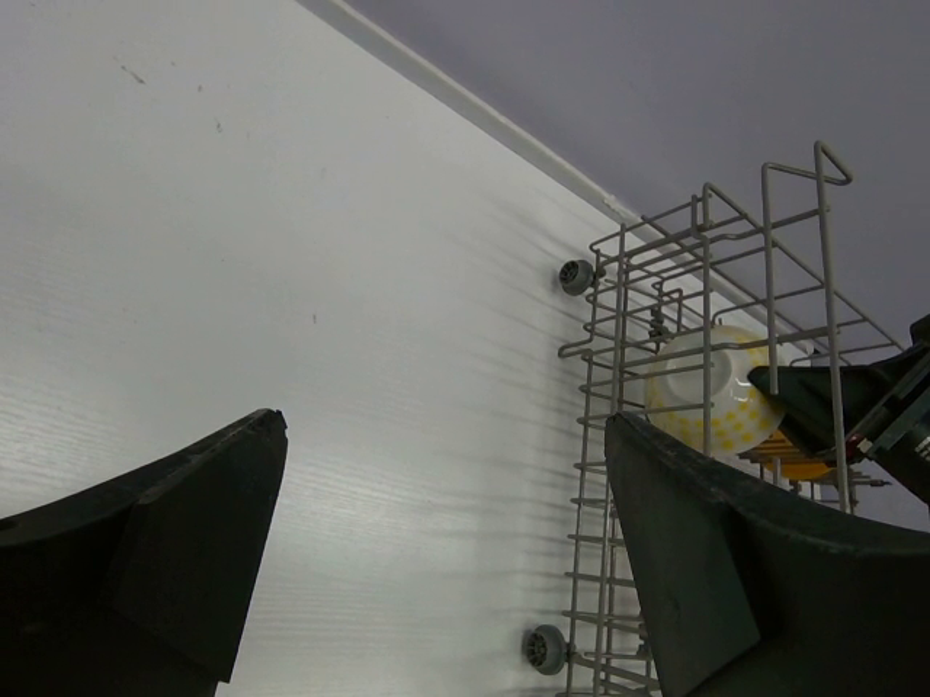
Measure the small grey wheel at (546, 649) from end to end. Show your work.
Physical size ≈ 3.5 cm
Opposite edges: (531, 665), (561, 635)
Size in pixels = √((561 - 531)² + (665 - 635)²) = 42 px
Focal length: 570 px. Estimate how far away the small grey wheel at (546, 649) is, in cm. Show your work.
Depth = focal length × physical size / size in pixels = 570 × 3.5 / 42 = 47.5 cm
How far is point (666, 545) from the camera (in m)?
0.105
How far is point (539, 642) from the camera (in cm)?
44.2
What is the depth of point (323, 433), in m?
0.383
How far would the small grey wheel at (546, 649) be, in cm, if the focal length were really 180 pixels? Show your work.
Depth = focal length × physical size / size in pixels = 180 × 3.5 / 42 = 15.0 cm
